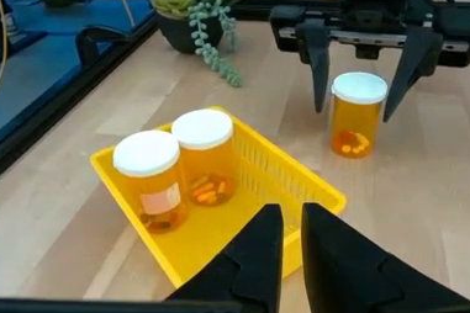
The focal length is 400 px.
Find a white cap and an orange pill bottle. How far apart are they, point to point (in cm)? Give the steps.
White cap: pixel (204, 126), depth ≈ 29.5 cm
Orange pill bottle: pixel (359, 88), depth ≈ 33.9 cm
Difference in the image plane ≈ 13.2 cm
Depth difference = 33.9 − 29.5 = 4.4 cm
Total distance = √(difference in the image plane² + depth difference²) = √(13.2² + 4.4²) = 13.9 cm
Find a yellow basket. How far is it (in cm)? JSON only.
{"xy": [278, 180], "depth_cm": 29.6}
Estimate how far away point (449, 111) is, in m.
0.420
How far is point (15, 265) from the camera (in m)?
0.285
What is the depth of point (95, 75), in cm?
50.1
